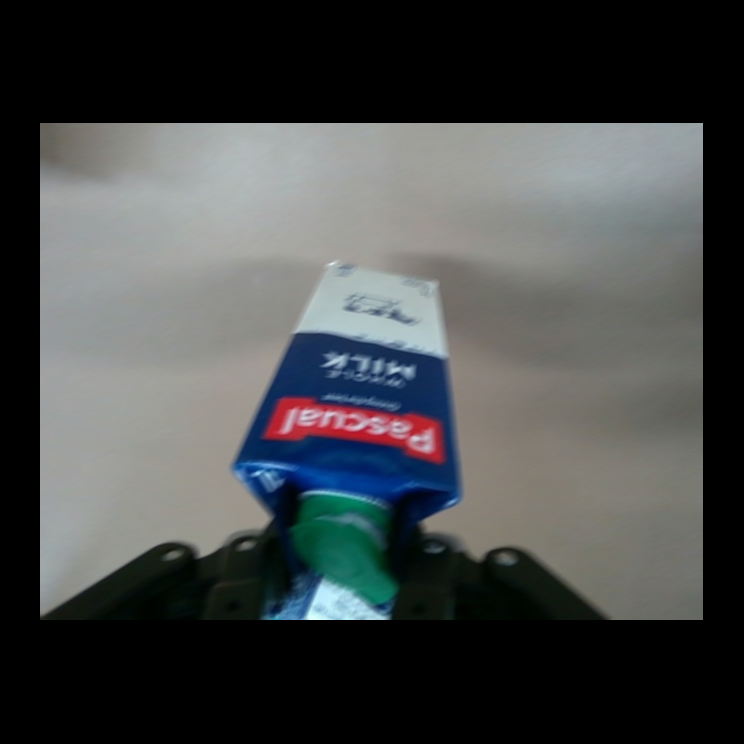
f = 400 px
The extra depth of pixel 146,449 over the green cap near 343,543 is 0.425 m.
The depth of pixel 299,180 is 0.386 m.
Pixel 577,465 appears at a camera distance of 0.515 m.
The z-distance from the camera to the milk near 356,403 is 0.124 m.
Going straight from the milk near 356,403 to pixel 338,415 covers 0.008 m.
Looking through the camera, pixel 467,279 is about 0.421 m away.
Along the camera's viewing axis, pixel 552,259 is 0.409 m out.
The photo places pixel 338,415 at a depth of 0.119 m.
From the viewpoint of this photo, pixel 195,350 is 0.466 m away.
